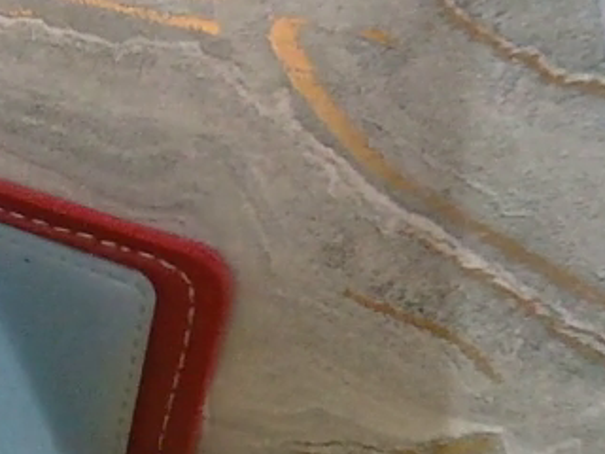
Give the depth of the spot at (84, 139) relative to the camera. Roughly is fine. 8 centimeters.
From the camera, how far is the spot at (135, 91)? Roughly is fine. 8 centimeters.
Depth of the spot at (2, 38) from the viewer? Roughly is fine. 8 centimeters.
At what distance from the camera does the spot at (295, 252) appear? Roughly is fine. 8 centimeters.
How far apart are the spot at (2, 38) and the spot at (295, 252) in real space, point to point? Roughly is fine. 4 centimeters.
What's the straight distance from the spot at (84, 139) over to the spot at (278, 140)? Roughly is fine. 2 centimeters.
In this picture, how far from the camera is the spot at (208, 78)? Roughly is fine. 8 centimeters.
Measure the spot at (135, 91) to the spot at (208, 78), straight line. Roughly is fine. 1 centimeter.
